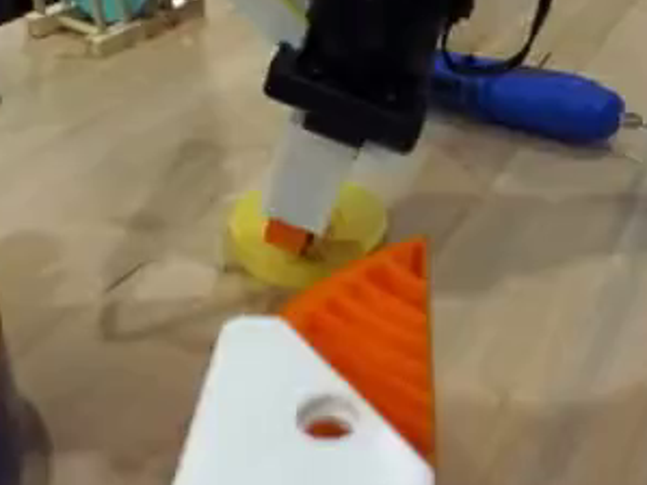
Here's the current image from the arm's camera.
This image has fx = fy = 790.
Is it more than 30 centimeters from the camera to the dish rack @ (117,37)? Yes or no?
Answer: Yes.
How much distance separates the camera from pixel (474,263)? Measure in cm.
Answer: I'd estimate 44.3 centimeters.
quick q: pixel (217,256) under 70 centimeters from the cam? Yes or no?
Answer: Yes.
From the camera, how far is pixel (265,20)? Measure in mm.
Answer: 326 millimeters or so.
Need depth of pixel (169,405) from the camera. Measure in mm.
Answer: I'd say 369 millimeters.
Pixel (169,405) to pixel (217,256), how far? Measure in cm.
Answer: About 10.8 centimeters.
